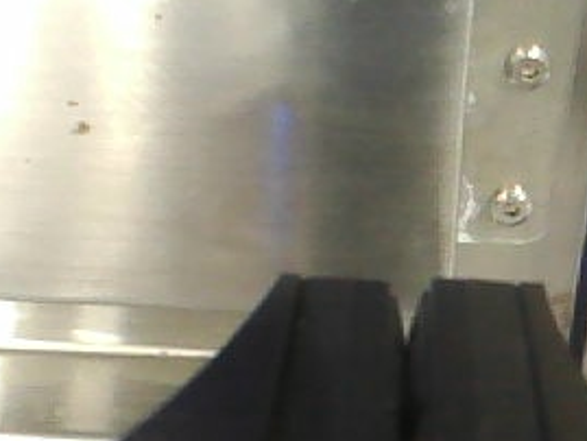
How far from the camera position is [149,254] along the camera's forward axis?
0.207 m

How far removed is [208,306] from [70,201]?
1.28 inches

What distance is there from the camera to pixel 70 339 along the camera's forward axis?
0.711 feet

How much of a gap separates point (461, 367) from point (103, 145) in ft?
0.366

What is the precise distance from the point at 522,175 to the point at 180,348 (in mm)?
154

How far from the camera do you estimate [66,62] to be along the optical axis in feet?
0.632

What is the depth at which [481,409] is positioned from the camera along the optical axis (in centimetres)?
9.7

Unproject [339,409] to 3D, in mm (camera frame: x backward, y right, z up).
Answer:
(-100, 4, -17)

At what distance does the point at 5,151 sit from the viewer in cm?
20.1

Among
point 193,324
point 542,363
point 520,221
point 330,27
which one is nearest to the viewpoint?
point 542,363

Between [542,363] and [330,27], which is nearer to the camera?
[542,363]

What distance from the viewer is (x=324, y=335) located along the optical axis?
11.4 centimetres

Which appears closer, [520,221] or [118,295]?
[118,295]

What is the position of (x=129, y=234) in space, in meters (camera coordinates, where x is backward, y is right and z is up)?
(-0.206, -0.030, -0.002)

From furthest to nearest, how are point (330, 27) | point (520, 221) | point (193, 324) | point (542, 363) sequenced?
point (520, 221) > point (193, 324) > point (330, 27) > point (542, 363)

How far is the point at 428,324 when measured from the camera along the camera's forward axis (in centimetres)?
10.6

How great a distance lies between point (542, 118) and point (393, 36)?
14.9 cm

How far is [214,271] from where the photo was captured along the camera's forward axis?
0.679 ft

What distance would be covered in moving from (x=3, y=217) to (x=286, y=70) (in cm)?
6.1

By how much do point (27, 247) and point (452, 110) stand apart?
84 mm

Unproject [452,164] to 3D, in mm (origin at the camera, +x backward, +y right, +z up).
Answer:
(-200, 30, 10)

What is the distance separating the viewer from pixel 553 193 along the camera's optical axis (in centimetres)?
34.7
